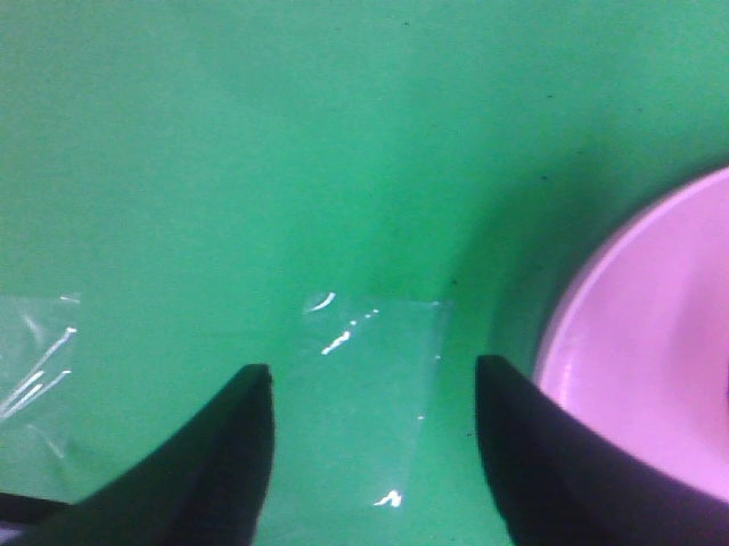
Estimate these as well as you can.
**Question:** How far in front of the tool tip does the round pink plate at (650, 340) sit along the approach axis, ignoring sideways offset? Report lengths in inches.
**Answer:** 3.5

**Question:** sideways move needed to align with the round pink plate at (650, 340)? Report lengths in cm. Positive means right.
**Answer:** 11.1

